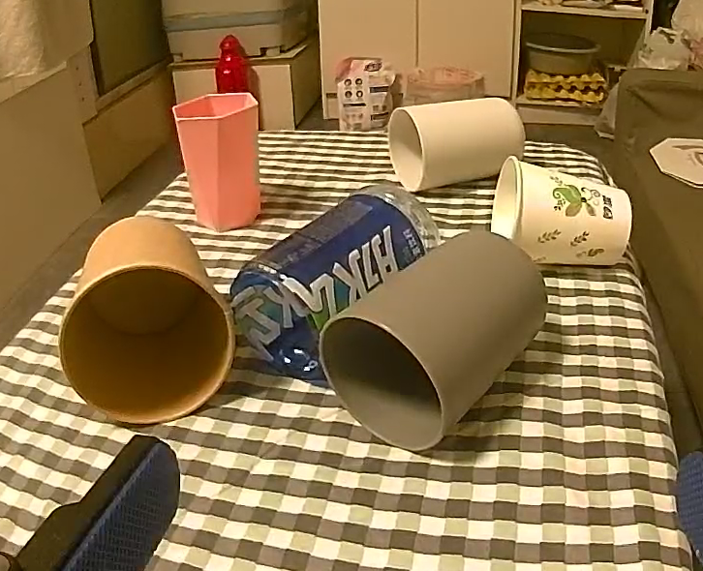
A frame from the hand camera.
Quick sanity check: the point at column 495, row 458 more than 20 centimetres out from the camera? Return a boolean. true
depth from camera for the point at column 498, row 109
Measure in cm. 48
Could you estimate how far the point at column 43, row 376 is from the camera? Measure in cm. 32
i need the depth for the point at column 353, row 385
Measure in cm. 29
